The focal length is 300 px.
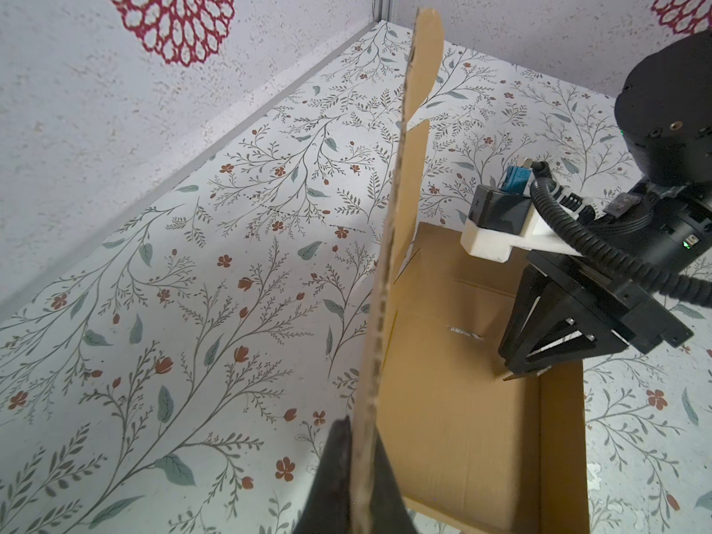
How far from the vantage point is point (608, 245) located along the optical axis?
0.150m

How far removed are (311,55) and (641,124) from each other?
1.823 ft

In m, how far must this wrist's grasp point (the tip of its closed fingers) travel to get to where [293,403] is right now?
0.199

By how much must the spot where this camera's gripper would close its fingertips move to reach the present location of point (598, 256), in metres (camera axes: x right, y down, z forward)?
(0.124, -0.055, 0.057)

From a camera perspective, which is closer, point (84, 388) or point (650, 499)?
point (650, 499)

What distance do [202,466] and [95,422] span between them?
0.107 meters

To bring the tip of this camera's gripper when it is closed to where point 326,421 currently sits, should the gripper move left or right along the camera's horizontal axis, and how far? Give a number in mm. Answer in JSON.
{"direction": "left", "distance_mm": 27}

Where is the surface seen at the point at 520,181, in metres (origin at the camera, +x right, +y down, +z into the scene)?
(0.110, -0.054, 0.199)

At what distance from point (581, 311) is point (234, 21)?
521 millimetres

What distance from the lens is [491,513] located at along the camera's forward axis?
0.762ft

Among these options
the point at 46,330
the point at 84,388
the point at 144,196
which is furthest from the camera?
the point at 144,196

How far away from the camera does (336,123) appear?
459mm

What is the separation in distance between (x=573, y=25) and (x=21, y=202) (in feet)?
2.754

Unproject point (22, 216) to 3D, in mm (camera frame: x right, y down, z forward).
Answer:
(-348, -49, 312)

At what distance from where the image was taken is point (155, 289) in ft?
1.070

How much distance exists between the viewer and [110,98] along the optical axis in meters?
0.333

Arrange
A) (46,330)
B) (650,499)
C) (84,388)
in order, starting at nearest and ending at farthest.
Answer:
(650,499) < (84,388) < (46,330)

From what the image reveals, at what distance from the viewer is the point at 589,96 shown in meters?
0.502

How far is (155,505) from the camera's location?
239mm

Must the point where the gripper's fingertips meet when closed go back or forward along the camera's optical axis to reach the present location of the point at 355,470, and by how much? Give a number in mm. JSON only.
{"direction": "back", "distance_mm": 27}

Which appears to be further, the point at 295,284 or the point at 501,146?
the point at 501,146

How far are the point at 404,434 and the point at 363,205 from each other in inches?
9.67

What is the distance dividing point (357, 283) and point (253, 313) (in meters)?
0.113

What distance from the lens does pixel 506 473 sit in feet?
0.803

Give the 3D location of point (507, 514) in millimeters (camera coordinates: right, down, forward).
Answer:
(118, 179, 232)

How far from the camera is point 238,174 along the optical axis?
405mm
